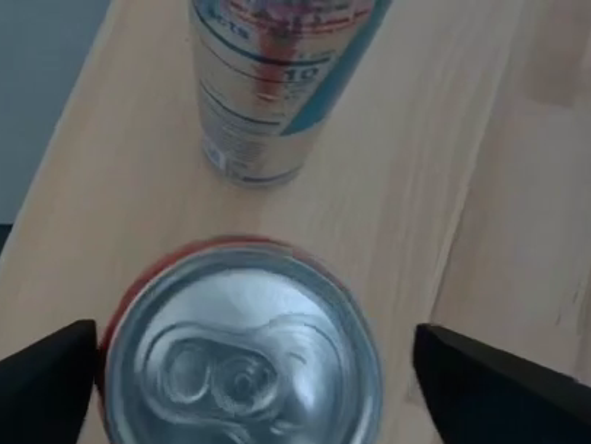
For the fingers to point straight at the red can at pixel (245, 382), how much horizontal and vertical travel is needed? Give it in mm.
6 mm to the left, 3 mm down
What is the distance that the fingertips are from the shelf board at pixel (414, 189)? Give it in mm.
about 148 mm
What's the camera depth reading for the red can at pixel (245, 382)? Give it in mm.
about 103 mm
